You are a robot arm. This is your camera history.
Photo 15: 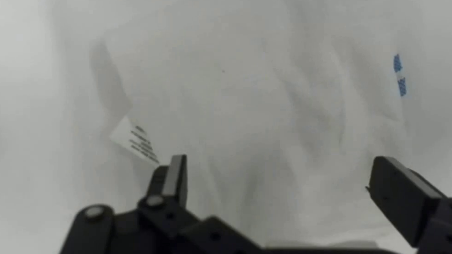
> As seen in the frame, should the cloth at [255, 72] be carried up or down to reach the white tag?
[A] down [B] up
A
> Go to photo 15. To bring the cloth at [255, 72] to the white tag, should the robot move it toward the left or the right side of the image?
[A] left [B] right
A
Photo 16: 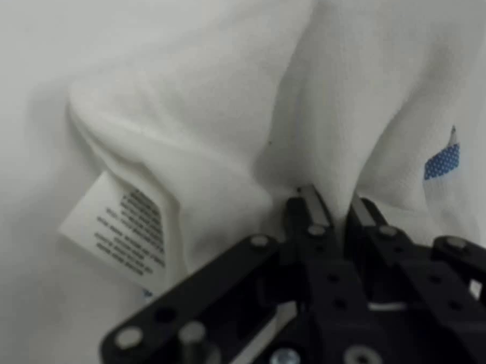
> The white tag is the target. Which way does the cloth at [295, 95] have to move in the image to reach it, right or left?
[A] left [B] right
A
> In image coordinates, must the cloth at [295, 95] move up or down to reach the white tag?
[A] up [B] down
B
